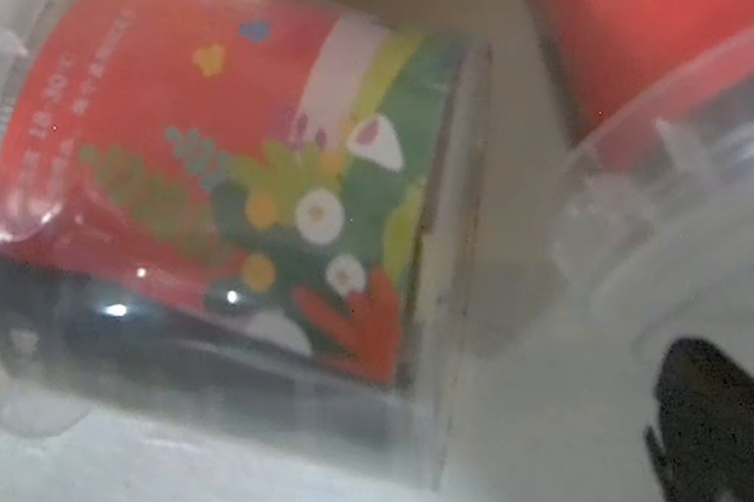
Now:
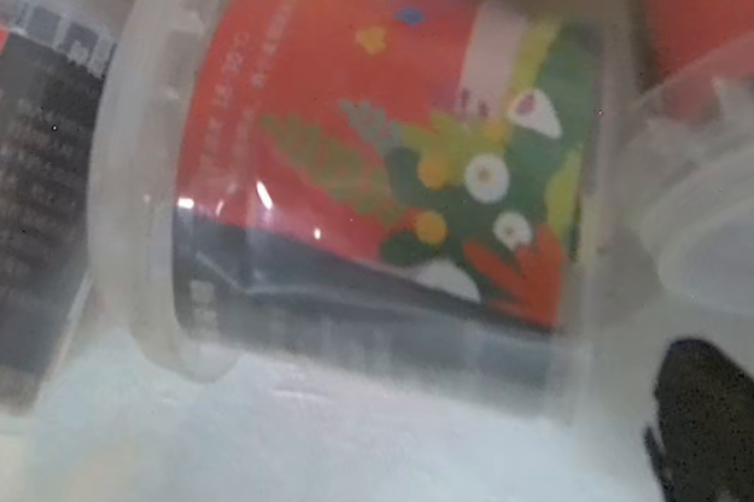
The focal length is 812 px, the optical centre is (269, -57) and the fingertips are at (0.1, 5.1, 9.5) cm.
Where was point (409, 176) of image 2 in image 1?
[235, 215]
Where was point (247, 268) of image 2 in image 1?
[65, 318]
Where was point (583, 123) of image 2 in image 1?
[427, 154]
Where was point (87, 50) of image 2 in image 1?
out of view
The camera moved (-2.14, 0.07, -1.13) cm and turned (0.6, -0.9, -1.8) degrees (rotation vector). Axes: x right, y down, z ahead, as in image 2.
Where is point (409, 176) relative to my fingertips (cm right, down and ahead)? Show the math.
In image 1: (235, 215)
Lens distortion: small
Without the rotation = (235, 215) rotated by (-0.6, 0.9, 1.8) degrees = (239, 223)
Disparity in x = 239 - 409 = -170 px
Pixels from centre = 239 - 269 = -30 px
Depth = (focal length * move right - pixels from centre * move ahead) / disparity = (812 * (-2.14) - (-30) * (-1.13)) / (-170) = (-1737.68 - 33.9) / (-170) = -1771.58 / (-170) = 10.4 cm
Right of the camera ~ 1.8 cm
Down from the camera ~ 2.8 cm
Offset = (right, down, depth) - fingertips = (1.8, 2.8, 10.4) - (0.1, 5.1, 9.5) = (1.7, -2.3, 0.9) cm
Between the fingers? no
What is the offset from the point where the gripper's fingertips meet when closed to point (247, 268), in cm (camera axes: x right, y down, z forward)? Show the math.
In image 1: (65, 318)
Lens distortion: small
Without the rotation = (65, 318) rotated by (-0.6, 0.9, 1.8) degrees = (66, 320)
Disparity in x = 66 - 247 = -181 px
Pixels from centre = 66 - 269 = -203 px
Depth = (focal length * move right - pixels from centre * move ahead) / disparity = (812 * (-2.14) - (-203) * (-1.13)) / (-181) = (-1737.68 - 229.39) / (-181) = -1967.07 / (-181) = 10.9 cm
Right of the camera ~ -0.3 cm
Down from the camera ~ 4.1 cm
Offset = (right, down, depth) - fingertips = (-0.3, 4.1, 10.9) - (0.1, 5.1, 9.5) = (-0.4, -1.0, 1.4) cm
Between the fingers? no
